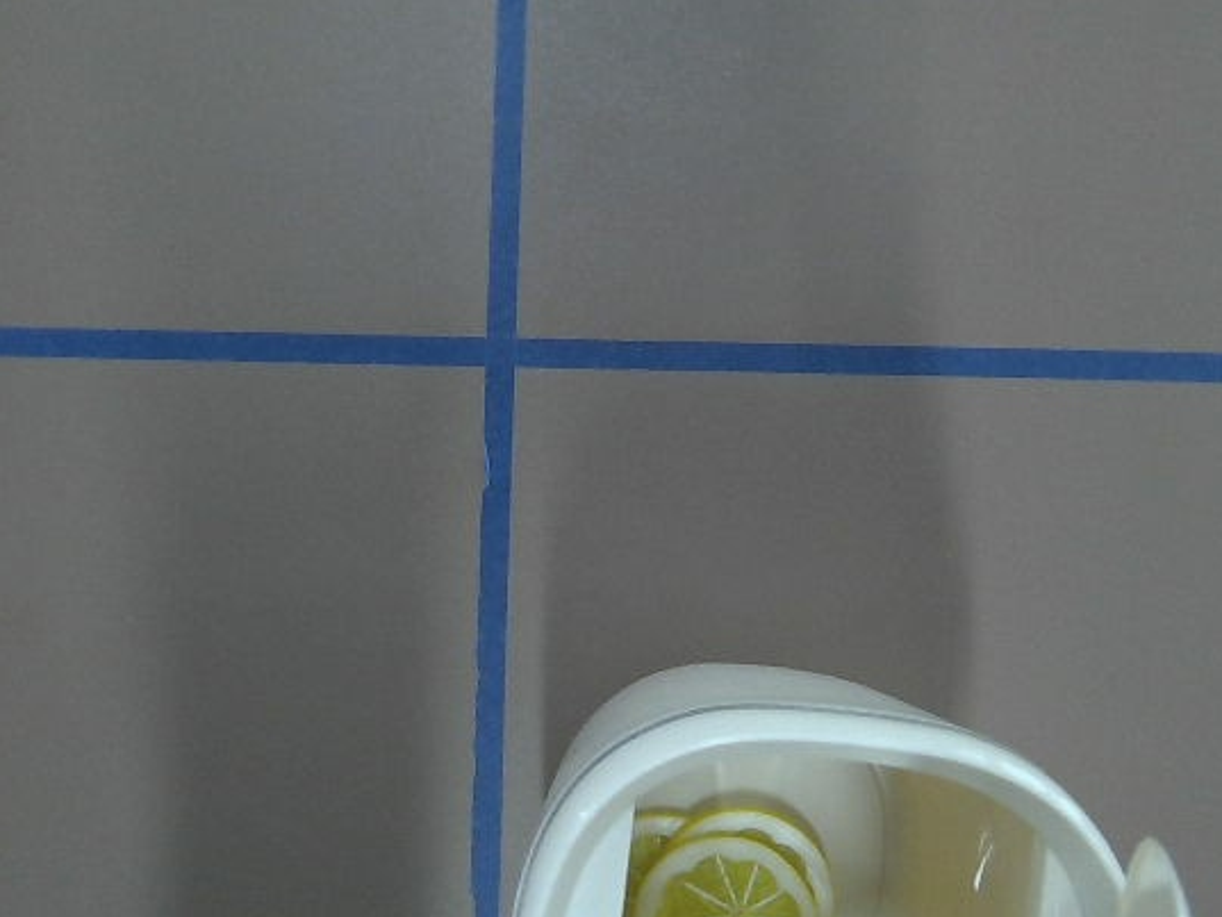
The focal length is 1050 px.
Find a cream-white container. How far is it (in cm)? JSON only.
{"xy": [595, 840], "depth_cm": 22.1}
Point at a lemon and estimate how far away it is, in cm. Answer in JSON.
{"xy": [731, 913], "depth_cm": 33.4}
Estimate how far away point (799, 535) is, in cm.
35.6
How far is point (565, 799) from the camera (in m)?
0.22
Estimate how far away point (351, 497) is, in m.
0.36
